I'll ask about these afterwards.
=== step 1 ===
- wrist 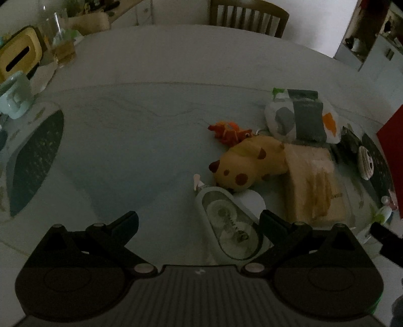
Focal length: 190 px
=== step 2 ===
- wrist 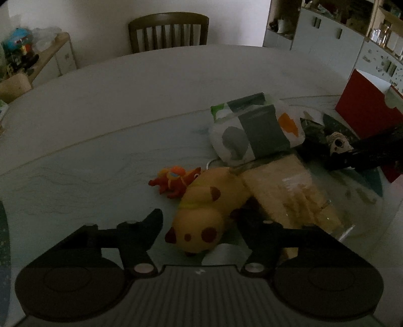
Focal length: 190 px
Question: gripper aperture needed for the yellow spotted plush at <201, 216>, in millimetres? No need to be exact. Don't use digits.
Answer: Forty-two millimetres

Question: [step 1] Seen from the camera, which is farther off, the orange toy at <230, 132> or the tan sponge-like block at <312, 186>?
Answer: The orange toy

